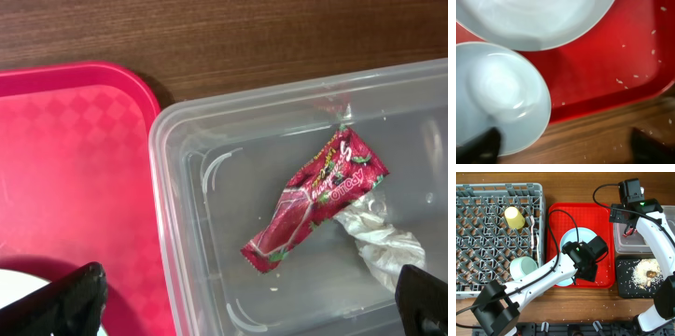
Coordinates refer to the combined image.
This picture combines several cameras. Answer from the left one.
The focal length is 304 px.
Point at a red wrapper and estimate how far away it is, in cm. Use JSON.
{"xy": [314, 201], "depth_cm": 24.2}
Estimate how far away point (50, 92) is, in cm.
23.4
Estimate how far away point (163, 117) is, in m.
0.144
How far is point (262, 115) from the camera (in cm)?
18.4
